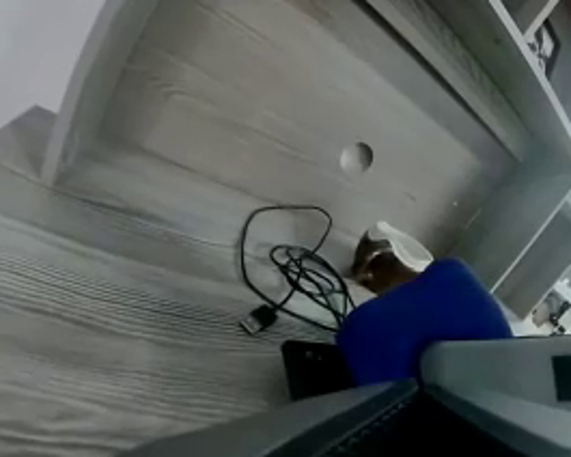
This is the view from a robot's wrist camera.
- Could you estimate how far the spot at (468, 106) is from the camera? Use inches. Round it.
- Estimated at 17 in.
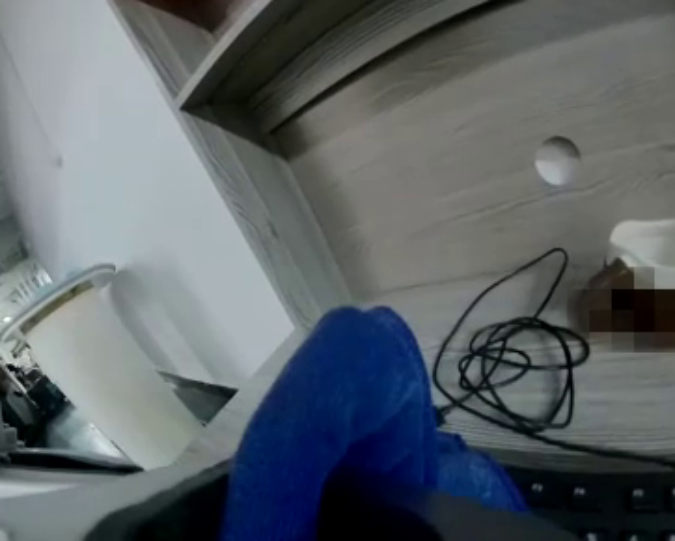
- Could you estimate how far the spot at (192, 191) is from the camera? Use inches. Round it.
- Estimated at 23 in.
